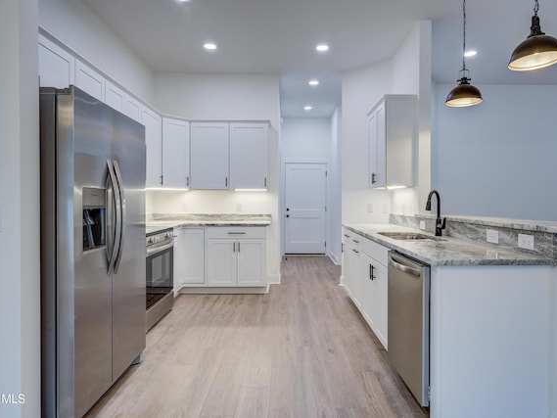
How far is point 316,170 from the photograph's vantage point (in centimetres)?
756

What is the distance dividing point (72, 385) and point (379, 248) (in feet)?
7.08

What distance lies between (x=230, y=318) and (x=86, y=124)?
7.81 ft

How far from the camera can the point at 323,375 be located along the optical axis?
2313 mm

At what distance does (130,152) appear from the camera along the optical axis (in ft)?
7.58

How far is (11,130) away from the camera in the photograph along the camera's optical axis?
154 cm

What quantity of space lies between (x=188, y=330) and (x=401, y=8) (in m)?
3.76

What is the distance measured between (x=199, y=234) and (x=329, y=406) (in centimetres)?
282

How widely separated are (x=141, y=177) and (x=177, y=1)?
1832 millimetres

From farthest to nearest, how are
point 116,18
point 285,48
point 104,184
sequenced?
point 285,48, point 116,18, point 104,184

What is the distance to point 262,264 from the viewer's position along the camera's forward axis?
170 inches

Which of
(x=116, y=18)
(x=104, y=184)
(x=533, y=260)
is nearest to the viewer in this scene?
(x=533, y=260)

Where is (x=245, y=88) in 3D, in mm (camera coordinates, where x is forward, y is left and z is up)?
(4893, 491, 1791)

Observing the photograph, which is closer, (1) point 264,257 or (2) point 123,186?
(2) point 123,186

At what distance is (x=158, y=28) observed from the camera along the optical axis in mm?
3645

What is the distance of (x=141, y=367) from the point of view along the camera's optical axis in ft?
8.04

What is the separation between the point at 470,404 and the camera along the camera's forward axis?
1.67 meters

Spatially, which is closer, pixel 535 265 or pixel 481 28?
pixel 535 265

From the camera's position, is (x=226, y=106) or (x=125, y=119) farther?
(x=226, y=106)

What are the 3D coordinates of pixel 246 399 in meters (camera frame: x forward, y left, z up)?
(2.04, 0.20, -1.18)

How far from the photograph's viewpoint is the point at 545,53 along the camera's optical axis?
2189mm

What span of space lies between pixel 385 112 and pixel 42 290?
10.9ft

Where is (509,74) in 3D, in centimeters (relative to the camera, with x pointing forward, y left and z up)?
(498, -357, 207)
